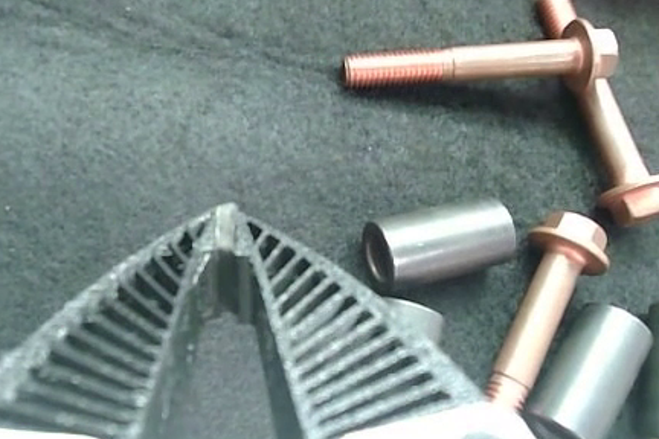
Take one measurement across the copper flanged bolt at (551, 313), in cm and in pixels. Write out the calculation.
True size ≈ 4.5 cm
Edges: (529, 392), (579, 214)
Apparent size = √((579 - 529)² + (392 - 214)²) = 185 px
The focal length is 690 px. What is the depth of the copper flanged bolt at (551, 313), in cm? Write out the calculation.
Depth = focal length × true size / apparent size = 690 × 4.5 / 185 = 16.8 cm
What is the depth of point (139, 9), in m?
0.179
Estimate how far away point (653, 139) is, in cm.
20.7
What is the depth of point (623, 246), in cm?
19.2
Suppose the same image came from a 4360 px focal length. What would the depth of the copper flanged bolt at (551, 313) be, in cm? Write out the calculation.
Depth = focal length × true size / apparent size = 4360 × 4.5 / 185 = 106.1 cm
